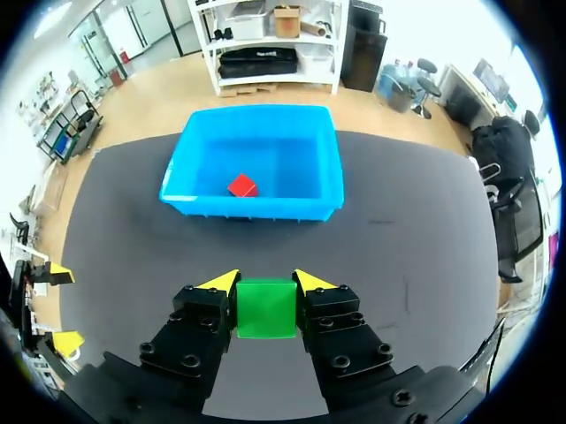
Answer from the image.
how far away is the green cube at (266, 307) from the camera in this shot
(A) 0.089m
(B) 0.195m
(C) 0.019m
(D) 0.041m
(A) 0.089m
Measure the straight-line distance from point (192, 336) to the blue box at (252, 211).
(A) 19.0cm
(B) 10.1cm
(A) 19.0cm
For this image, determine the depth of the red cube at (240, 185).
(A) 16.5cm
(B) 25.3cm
(B) 25.3cm
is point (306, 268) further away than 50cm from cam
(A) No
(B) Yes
(A) No
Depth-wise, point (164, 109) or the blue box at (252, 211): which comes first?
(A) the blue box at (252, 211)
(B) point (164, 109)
(A) the blue box at (252, 211)
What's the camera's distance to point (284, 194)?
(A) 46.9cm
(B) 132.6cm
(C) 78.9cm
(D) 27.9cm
(D) 27.9cm
